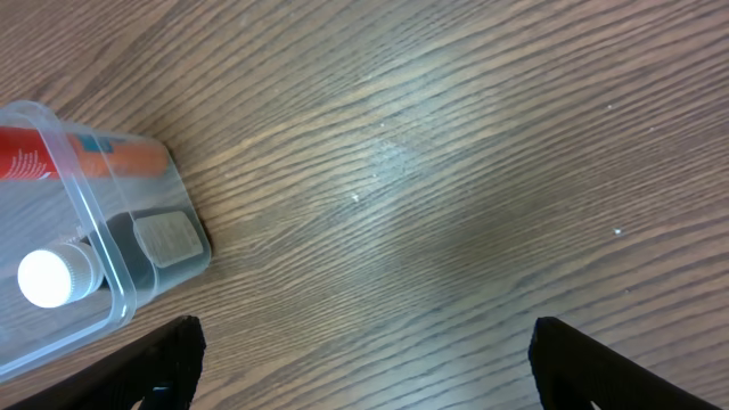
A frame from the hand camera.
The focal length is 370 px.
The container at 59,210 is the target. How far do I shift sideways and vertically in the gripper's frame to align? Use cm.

You'd move 26.1 cm left and 6.5 cm down.

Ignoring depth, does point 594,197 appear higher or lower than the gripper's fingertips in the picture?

In the picture, point 594,197 appears higher than the gripper's fingertips.

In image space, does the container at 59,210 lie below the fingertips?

No.

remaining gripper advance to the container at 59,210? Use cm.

Close to 21.0 cm.

